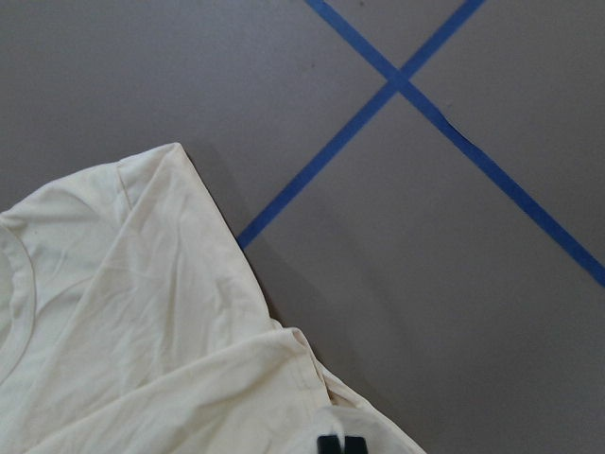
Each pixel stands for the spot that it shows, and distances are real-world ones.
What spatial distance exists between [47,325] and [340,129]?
270 mm

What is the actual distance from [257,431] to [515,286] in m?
0.209

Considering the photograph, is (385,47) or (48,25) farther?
(48,25)

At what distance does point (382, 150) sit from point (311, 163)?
51mm

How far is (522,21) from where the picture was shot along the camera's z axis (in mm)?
298

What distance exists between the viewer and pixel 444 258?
0.303m

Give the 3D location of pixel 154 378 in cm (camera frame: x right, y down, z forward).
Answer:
(-11.0, 11.3, 32.3)

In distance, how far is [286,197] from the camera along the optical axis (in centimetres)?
31.9

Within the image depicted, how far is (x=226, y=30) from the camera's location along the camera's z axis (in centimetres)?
32.6

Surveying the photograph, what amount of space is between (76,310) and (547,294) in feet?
1.116

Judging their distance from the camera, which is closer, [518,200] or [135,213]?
[518,200]

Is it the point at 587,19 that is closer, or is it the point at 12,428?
the point at 587,19

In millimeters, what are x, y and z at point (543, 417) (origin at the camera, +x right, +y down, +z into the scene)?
(162, 130, 294)

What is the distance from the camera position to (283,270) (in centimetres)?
31.9

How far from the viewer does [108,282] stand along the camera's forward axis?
328 millimetres

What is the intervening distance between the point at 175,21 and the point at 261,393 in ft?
0.936

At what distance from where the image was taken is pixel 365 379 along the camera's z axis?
1.017 ft

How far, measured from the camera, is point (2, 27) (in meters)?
0.351

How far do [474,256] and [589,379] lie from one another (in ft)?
0.362

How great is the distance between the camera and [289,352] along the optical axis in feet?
1.024

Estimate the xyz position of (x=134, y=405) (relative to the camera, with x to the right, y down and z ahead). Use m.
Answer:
(-0.126, 0.134, 0.326)
